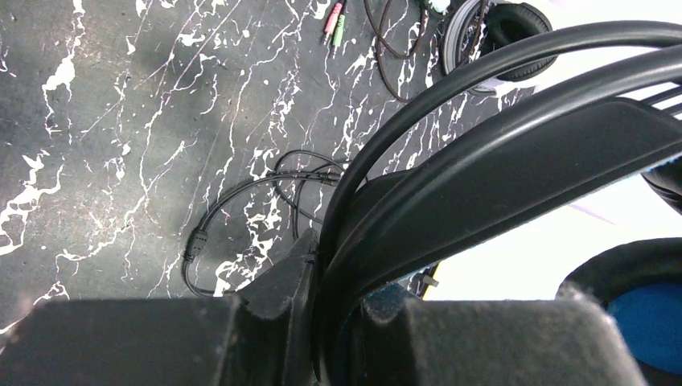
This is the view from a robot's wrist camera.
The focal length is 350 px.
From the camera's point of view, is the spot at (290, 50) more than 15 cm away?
Yes
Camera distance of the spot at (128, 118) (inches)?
~11.5 in
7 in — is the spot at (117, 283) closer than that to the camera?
No
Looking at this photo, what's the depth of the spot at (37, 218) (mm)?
~272 mm
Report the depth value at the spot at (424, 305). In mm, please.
~33 mm
